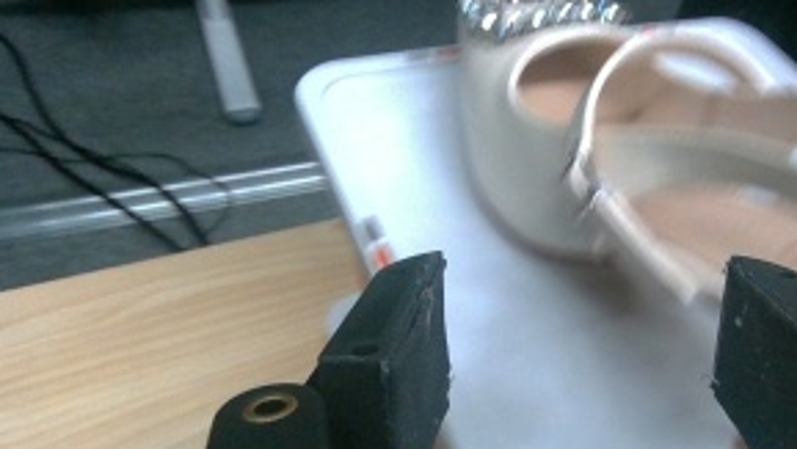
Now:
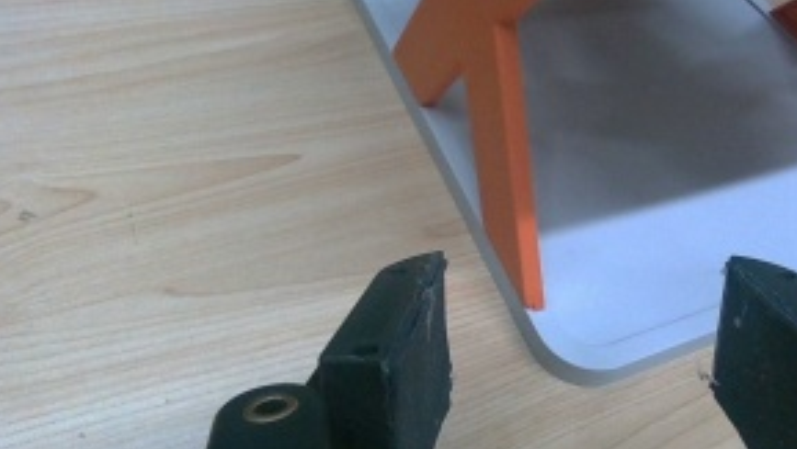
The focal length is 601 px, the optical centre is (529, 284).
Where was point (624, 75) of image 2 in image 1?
hidden
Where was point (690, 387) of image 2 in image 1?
out of view
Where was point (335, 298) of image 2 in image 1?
out of view
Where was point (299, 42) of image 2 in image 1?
hidden
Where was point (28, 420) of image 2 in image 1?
out of view
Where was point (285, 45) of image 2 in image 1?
hidden
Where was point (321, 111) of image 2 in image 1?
out of view
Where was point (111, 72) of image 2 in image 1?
out of view
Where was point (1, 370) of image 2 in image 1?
out of view
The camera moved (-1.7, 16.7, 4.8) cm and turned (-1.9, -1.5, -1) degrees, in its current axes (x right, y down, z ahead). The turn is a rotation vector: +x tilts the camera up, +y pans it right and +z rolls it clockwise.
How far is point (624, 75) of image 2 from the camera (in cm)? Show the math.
Match in image 1: hidden, so can't triangulate
Depth ≈ 30.1 cm
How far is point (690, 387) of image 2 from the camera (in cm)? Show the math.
Match in image 1: out of view, so can't triangulate
Depth ≈ 21.4 cm
